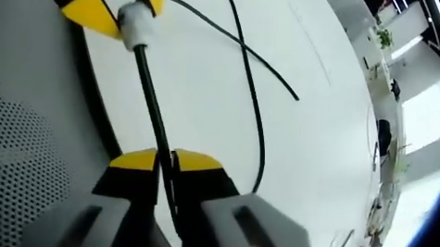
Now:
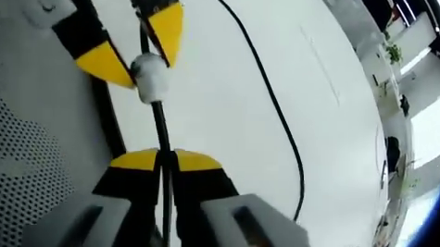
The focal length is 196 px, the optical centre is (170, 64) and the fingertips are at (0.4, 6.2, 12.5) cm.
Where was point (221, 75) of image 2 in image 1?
[207, 48]
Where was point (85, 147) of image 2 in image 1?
[73, 127]
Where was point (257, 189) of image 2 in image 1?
[245, 170]
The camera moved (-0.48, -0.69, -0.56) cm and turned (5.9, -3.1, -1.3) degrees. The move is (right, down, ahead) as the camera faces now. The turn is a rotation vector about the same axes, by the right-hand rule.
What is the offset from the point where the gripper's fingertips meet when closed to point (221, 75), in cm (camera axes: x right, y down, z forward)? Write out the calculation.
In image 1: (207, 48)
Lens distortion: small
Corrected for the turn = (207, 48) rotated by (-5.9, 3.1, 1.3) degrees = (218, 69)
Parallax in y = 69 − 75 = -6 px, too small to triangulate
Estimated depth ≈ 31.1 cm
Right of the camera ≈ 8.4 cm
Down from the camera ≈ 1.8 cm
Offset = (right, down, depth) − fingertips = (8.4, 1.8, 31.1) − (0.4, 6.2, 12.5) = (8.0, -4.4, 18.6) cm
Is that point where the fingertips would close? no
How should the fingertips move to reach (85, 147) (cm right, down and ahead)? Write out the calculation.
In image 1: (73, 127)
Lens distortion: too large to triangulate
Estimated depth ≈ 19.8 cm
Right of the camera ≈ -9.8 cm
Down from the camera ≈ 9.7 cm
Offset = (right, down, depth) − fingertips = (-9.8, 9.7, 19.8) − (0.4, 6.2, 12.5) = (-10.2, 3.5, 7.3) cm
Is that point where the fingertips would close? no
